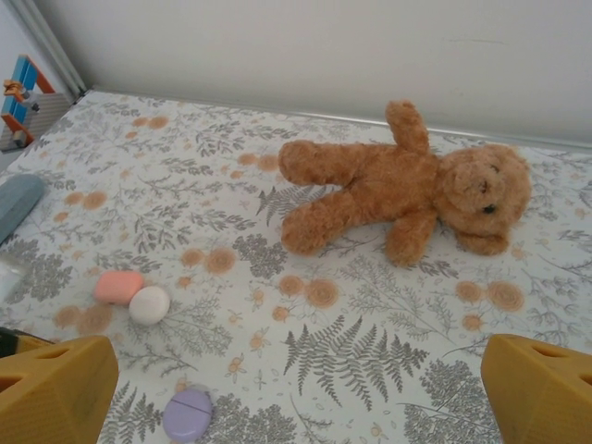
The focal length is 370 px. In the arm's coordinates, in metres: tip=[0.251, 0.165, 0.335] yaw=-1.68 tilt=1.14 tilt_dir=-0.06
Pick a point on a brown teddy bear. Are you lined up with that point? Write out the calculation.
Brown teddy bear: at (398, 190)
Where the gripper would land if lowered vertically: below the picture
Offset right in the picture ≈ 0.100 m
Offset up in the picture ≈ 0.284 m
Picture right, in the arm's axes = (cos(yaw), sin(yaw)) = (cos(-1.68), sin(-1.68)) = (-0.109, -0.994)
Picture up, in the arm's axes = (-sin(yaw), cos(yaw)) = (0.994, -0.109)
Move = offset right × picture right + offset up × picture up = 0.100 × (-0.109, -0.994) + 0.284 × (0.994, -0.109) = (0.271, -0.130) m
New position = tip + move = (0.251, 0.165) + (0.271, -0.130) = (0.522, 0.035) m
Length of the move = √(0.271² + (-0.130)²) = 0.301 m
Lined up (within 0.02 m)? 0.301 ≥ 0.02, so no
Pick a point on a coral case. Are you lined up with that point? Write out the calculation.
Coral case: at (118, 286)
Where the gripper would land if lowered vertically: below the picture
Offset right in the picture ≈ -0.264 m
Offset up in the picture ≈ 0.196 m
Picture right, in the arm's axes = (cos(yaw), sin(yaw)) = (cos(-1.68), sin(-1.68)) = (-0.109, -0.994)
Picture up, in the arm's axes = (-sin(yaw), cos(yaw)) = (0.994, -0.109)
Move = offset right × picture right + offset up × picture up = -0.264 × (-0.109, -0.994) + 0.196 × (0.994, -0.109) = (0.224, 0.241) m
New position = tip + move = (0.251, 0.165) + (0.224, 0.241) = (0.475, 0.406) m
Length of the move = √(0.224² + 0.241²) = 0.329 m
Lined up (within 0.02 m)? 0.329 ≥ 0.02, so no
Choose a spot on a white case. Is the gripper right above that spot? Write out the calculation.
White case: at (149, 304)
Where the gripper would land if lowered vertically: below the picture
Offset right in the picture ≈ -0.217 m
Offset up in the picture ≈ 0.169 m
Picture right, in the arm's axes = (cos(yaw), sin(yaw)) = (cos(-1.68), sin(-1.68)) = (-0.109, -0.994)
Picture up, in the arm's axes = (-sin(yaw), cos(yaw)) = (0.994, -0.109)
Move = offset right × picture right + offset up × picture up = -0.217 × (-0.109, -0.994) + 0.169 × (0.994, -0.109) = (0.192, 0.197) m
New position = tip + move = (0.251, 0.165) + (0.192, 0.197) = (0.443, 0.362) m
Length of the move = √(0.192² + 0.197²) = 0.275 m
Lined up (within 0.02 m)? 0.275 ≥ 0.02, so no
